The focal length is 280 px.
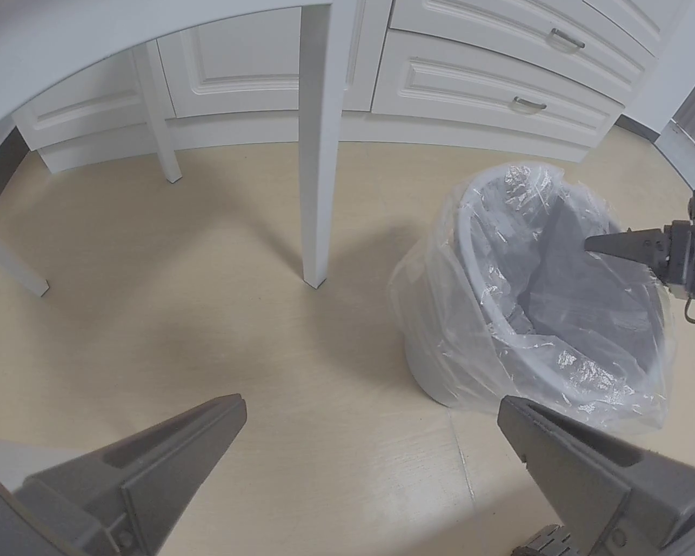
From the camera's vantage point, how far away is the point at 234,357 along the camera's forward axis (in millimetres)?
355

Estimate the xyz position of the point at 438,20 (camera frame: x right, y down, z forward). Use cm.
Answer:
(15.6, -46.2, 36.8)

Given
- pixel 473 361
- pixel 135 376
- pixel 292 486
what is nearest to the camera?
pixel 473 361

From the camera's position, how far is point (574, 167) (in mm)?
731

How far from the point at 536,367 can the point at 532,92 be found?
27.70 inches

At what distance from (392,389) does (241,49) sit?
59.6cm

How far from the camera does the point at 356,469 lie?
0.994 ft

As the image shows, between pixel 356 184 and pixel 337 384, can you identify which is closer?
pixel 337 384

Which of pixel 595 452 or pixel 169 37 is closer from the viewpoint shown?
pixel 595 452

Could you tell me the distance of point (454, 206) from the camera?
199 mm

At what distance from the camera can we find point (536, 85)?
48.7 centimetres

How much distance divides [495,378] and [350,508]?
0.863ft

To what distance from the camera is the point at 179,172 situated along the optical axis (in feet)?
1.615

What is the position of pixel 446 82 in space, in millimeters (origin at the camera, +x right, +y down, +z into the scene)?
(204, -412, 487)

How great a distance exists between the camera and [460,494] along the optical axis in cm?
29.1

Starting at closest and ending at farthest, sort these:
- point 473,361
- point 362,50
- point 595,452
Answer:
point 595,452 < point 473,361 < point 362,50

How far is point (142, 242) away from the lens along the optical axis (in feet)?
1.389

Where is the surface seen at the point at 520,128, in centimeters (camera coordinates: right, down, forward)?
(45.9, -39.9, 60.7)

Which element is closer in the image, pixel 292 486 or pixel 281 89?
pixel 292 486

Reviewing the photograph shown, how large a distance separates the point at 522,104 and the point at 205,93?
707 mm

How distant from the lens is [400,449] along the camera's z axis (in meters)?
0.319

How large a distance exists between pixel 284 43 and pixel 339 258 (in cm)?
39.0

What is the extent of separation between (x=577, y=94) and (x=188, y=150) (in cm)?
97.9
